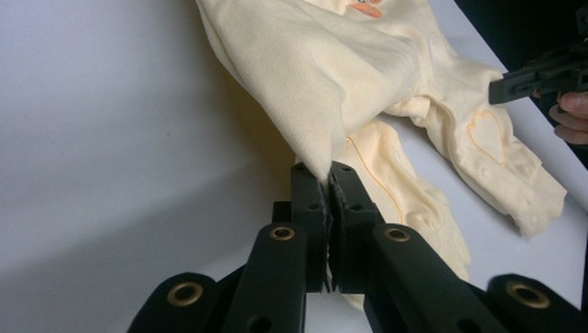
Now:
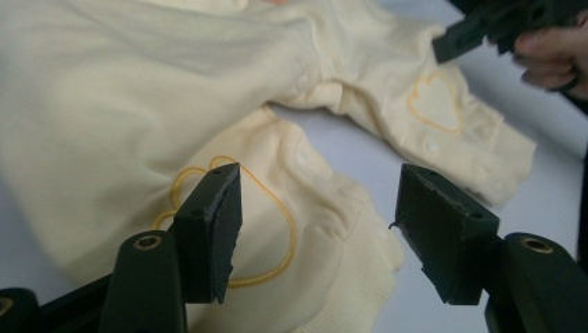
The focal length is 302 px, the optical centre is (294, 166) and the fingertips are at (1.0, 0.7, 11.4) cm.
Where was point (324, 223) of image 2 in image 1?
[423, 214]
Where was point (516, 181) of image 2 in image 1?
[548, 218]
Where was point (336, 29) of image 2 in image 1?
[429, 53]
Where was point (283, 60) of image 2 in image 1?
[409, 70]
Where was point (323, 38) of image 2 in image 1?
[422, 58]
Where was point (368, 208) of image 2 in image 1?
[448, 212]
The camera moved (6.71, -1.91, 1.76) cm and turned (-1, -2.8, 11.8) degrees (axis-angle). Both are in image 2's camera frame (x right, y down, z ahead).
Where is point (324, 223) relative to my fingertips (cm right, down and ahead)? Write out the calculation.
Match in image 1: (423, 214)
Lens distortion: small
Without the rotation = (423, 214) rotated by (1, 2.8, -11.8) degrees = (447, 180)
Shift in x = 447 - 324 = 123 px
Pixels from centre = 447 - 294 = 153 px
Depth = (focal length · move right - pixels from centre · move ahead) / shift = (302 · 6.71 - 153 · 1.76) / 123 = (2026.42 - 269.28) / 123 = 1757.14 / 123 = 14.3 cm
Right of the camera = (x - centre x) · depth / focal length = (324 - 294) · 14.3 / 302 = 1.4 cm
Down from the camera = (y - centre y) · depth / focal length = (223 - 166) · 14.3 / 302 = 2.7 cm
From the fingertips = (right, down, depth) - fingertips = (1.4, 2.7, 14.3) - (1.0, 0.7, 11.4) = (0.4, 2.0, 2.9) cm
Is that point where the fingertips would close? no
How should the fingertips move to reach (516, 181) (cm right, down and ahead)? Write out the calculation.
Match in image 1: (548, 218)
Lens distortion: small
Without the rotation = (548, 218) rotated by (1, 2.8, -11.8) degrees = (579, 158)
Shift in x = 579 - 516 = 63 px
Pixels from centre = 579 - 294 = 285 px
Depth = (focal length · move right - pixels from centre · move ahead) / shift = (302 · 6.71 - 285 · 1.76) / 63 = (2026.42 - 501.6) / 63 = 1524.82 / 63 = 24.2 cm
Right of the camera ≈ 18.0 cm
Down from the camera ≈ 1.2 cm
From the fingertips = (right, down, depth) - fingertips = (18.0, 1.2, 24.2) - (1.0, 0.7, 11.4) = (17.0, 0.5, 12.8) cm
Is that point where the fingertips would close? no
